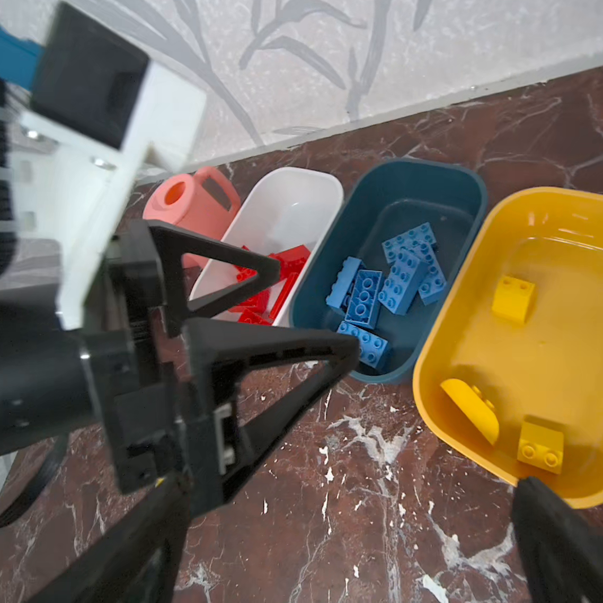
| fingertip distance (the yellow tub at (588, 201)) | 35.2 centimeters |
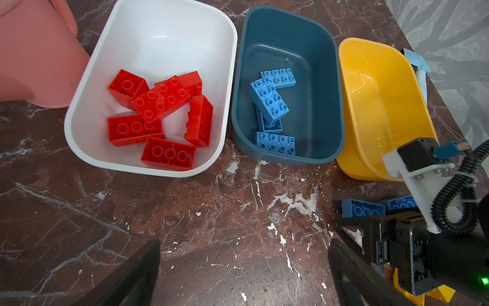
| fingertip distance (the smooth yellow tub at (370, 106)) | 40.2 centimeters |
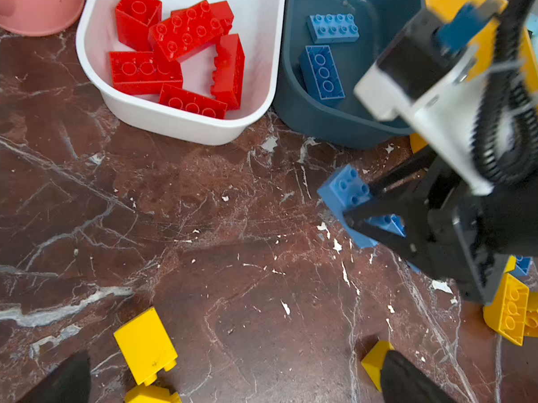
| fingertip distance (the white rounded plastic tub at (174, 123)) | 19.6 centimeters |
